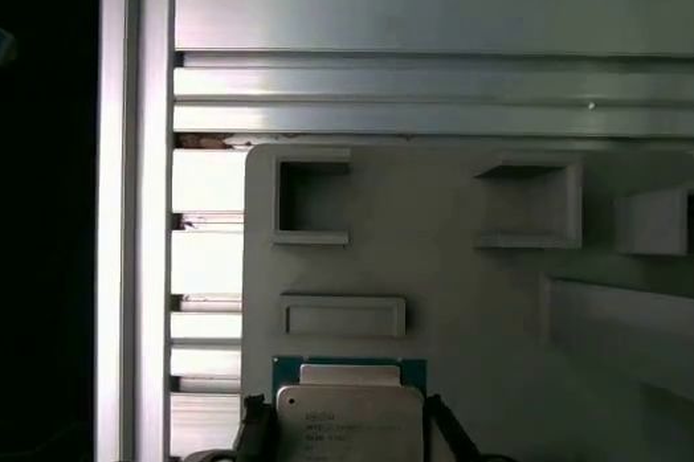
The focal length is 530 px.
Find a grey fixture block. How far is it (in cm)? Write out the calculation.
Pixel: (672, 225)
Edges: (675, 188), (675, 254)
Span in pixels = 254 - 188 = 66 px
Real span ≈ 2.7 cm
Depth = focal length · real span / span in pixels = 530 · 2.7 / 66 = 21.7 cm
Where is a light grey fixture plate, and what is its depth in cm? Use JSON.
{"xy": [542, 407], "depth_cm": 24.6}
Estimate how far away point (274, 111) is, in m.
0.256
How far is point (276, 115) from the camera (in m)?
0.256
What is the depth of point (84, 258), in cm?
107.8
